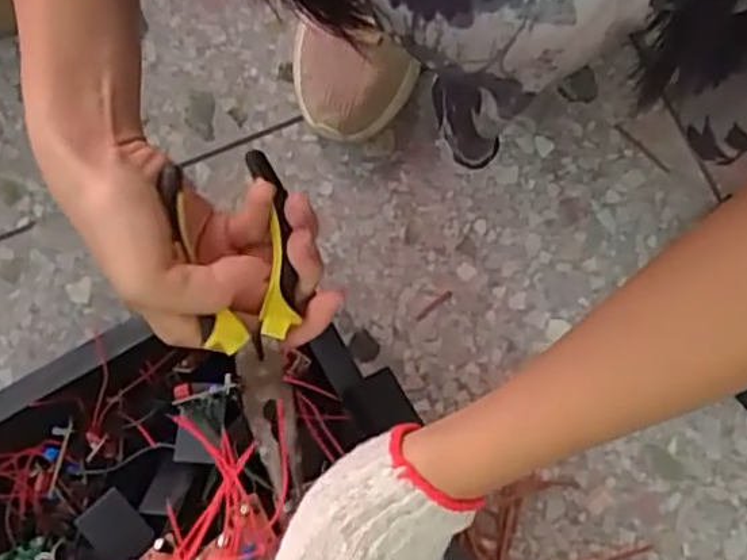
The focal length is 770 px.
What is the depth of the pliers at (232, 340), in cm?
35.8
